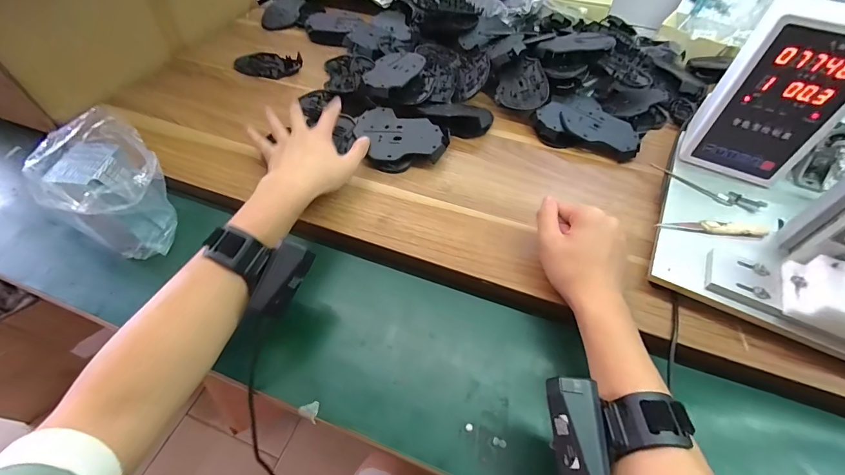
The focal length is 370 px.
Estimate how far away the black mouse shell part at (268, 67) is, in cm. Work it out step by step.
Edges: (233, 65), (302, 66)
Physical size ≈ 12.2 cm
Size in pixels = √((302 - 233)² + (66 - 65)²) = 69 px
Depth = focal length · physical size / size in pixels = 370 · 12.2 / 69 = 65.4 cm
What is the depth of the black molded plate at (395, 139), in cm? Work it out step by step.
Edges: (354, 119), (448, 144)
Physical size ≈ 13.4 cm
Size in pixels = √((448 - 354)² + (144 - 119)²) = 97 px
Depth = focal length · physical size / size in pixels = 370 · 13.4 / 97 = 51.1 cm
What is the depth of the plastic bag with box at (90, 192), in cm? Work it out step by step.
Edges: (26, 157), (172, 243)
Physical size ≈ 18.4 cm
Size in pixels = √((172 - 26)² + (243 - 157)²) = 169 px
Depth = focal length · physical size / size in pixels = 370 · 18.4 / 169 = 40.3 cm
